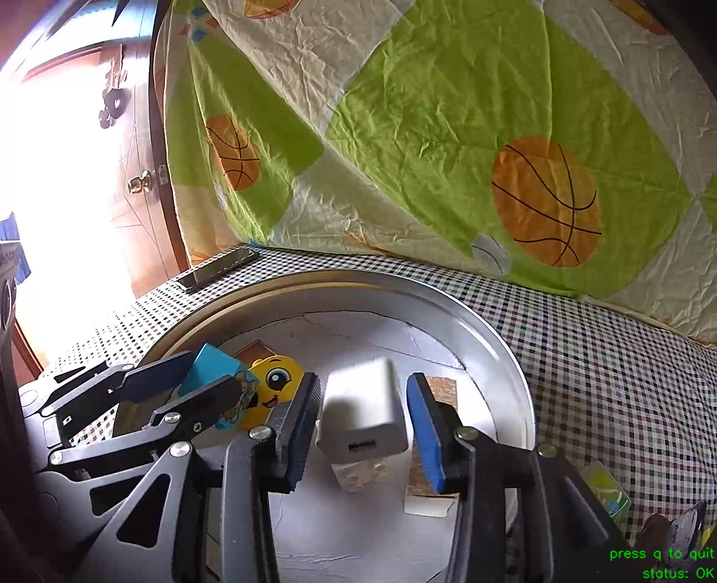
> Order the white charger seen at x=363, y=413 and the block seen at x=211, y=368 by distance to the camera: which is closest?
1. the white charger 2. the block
1. the white charger
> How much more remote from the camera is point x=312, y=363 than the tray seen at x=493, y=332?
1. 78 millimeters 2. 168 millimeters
1. 78 millimeters
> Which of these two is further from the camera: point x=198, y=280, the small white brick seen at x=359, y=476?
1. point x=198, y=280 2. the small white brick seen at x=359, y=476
1. point x=198, y=280
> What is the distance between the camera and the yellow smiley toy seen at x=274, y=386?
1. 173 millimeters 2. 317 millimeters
1. 173 millimeters
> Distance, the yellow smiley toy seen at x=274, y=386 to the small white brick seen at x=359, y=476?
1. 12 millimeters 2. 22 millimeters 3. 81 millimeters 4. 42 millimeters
3. 81 millimeters
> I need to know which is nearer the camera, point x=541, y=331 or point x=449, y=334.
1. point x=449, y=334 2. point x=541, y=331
1. point x=449, y=334
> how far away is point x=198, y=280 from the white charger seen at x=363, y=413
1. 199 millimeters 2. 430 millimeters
2. 430 millimeters
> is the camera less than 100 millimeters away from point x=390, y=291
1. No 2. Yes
1. No
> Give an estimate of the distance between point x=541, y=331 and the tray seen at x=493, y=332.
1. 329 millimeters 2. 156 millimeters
2. 156 millimeters
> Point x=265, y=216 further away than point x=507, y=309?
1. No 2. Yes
2. Yes
